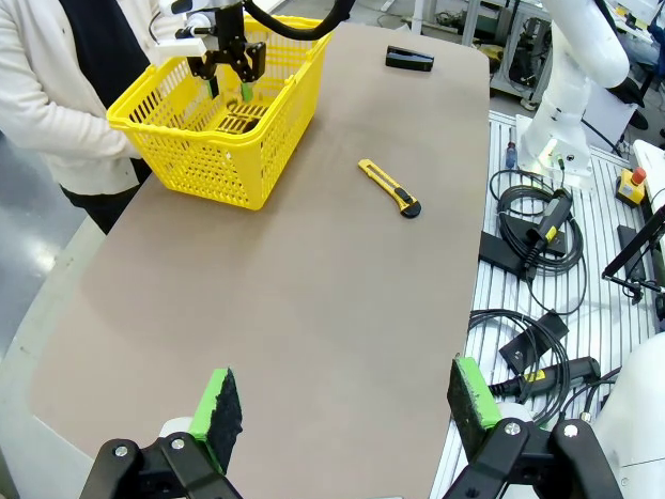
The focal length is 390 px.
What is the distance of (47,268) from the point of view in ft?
5.19

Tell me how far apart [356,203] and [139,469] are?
0.57 meters

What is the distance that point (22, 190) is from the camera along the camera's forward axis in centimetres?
189.5

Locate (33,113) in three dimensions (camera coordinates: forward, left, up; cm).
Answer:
(48.3, 50.3, 23.1)

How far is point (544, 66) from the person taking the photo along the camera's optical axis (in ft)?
6.79

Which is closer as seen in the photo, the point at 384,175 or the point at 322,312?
the point at 322,312

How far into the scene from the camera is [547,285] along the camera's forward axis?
705 mm

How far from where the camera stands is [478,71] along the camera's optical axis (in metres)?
0.87

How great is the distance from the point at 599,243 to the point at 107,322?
3.314 feet

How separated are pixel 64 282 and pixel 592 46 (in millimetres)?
2112

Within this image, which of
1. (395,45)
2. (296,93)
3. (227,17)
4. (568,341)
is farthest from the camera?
(395,45)

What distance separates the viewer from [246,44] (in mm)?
522

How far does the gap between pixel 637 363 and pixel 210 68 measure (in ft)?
2.25

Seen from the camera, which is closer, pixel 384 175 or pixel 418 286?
pixel 418 286

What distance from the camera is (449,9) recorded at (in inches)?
118.57

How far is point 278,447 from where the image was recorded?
1.401ft

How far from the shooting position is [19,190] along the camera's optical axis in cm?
190.2

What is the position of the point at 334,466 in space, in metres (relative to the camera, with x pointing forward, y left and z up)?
(0.415, -0.002, -0.261)

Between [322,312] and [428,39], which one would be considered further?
[428,39]

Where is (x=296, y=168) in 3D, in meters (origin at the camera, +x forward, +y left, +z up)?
(0.667, 0.063, 0.143)

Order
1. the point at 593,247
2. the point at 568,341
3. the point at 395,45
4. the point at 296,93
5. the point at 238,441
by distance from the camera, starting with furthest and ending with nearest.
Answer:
the point at 395,45 > the point at 593,247 > the point at 568,341 > the point at 296,93 > the point at 238,441

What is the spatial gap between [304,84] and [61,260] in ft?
5.58

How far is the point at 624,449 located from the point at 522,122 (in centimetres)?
91.0
